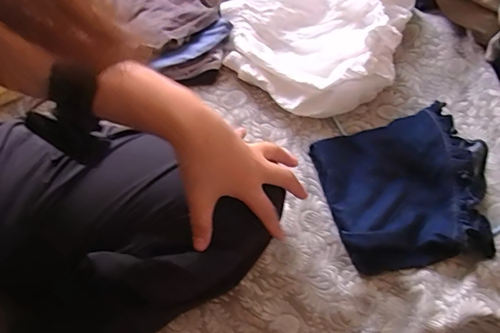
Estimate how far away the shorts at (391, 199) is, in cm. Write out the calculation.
Endpoints: (326, 202), (487, 149)
Real size ≈ 21.3 cm
Apparent size = √((487 - 326)² + (202 - 149)²) = 169 px
Focal length ≈ 420 px
Depth = focal length · real size / apparent size = 420 · 21.3 / 169 = 52.9 cm
